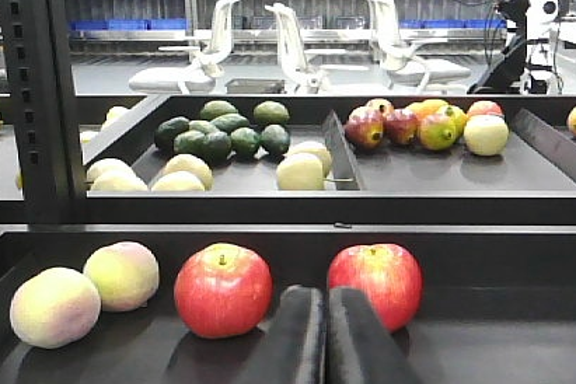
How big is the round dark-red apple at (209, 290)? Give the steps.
Real size: about 9.7 cm
Endpoints: (174, 290), (272, 290)
Size in pixels = 272 - 174 = 98 px
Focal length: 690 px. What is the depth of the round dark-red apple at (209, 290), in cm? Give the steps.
Depth = focal length * real size / size in pixels = 690 * 9.7 / 98 = 68.3 cm
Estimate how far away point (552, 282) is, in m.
0.815
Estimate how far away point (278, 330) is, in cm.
9.8
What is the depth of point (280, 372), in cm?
8.8
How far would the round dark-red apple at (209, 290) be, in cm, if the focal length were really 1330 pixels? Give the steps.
Depth = focal length * real size / size in pixels = 1330 * 9.7 / 98 = 131.6 cm
